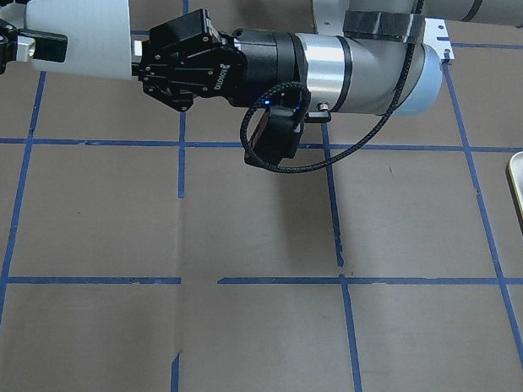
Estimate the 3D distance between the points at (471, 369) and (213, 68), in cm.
56.2
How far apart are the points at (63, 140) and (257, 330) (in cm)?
44.0
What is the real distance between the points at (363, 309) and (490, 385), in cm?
19.2
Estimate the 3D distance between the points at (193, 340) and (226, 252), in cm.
14.1
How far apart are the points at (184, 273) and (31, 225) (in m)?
0.245
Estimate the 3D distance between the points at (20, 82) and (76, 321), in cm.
44.9
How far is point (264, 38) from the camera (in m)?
0.548
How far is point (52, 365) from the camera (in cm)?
78.6
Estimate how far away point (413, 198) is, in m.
0.941
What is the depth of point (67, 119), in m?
0.988
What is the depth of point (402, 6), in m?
0.553
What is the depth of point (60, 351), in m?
0.794
